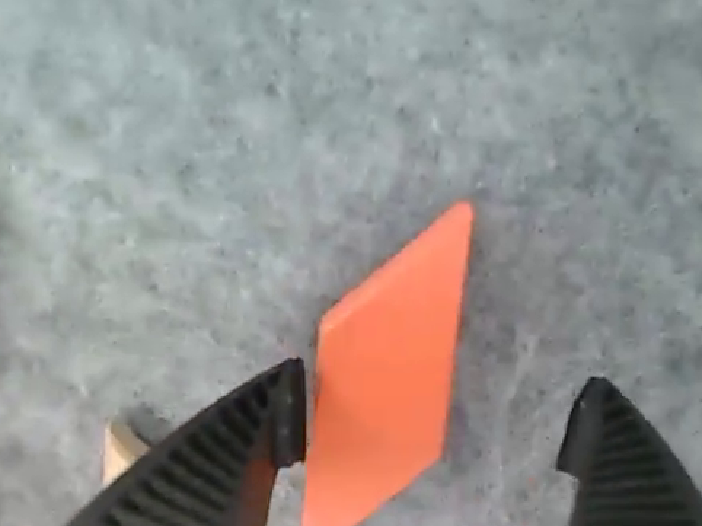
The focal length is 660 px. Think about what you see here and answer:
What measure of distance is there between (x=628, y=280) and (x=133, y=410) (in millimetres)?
97

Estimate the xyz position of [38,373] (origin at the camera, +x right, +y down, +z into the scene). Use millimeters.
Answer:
(-56, 20, 119)

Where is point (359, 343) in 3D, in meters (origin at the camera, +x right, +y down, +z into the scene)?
(0.001, 0.014, 0.115)

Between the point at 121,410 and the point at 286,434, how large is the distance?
0.04 metres

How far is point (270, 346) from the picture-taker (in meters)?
0.12

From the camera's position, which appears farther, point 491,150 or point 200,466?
point 491,150

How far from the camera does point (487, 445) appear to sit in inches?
5.19

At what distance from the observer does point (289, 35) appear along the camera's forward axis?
0.11 meters

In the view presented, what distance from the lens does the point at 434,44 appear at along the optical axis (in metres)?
0.12

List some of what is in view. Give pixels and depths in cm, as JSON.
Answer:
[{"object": "orange parallelogram", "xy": [386, 369], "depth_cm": 11.6}]

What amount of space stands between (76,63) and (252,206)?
38 mm

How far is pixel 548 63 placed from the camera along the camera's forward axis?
0.12 m

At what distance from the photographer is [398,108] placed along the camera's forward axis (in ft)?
0.39

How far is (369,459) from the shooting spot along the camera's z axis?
12.0cm

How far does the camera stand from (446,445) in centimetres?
13.1

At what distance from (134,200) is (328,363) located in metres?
0.04
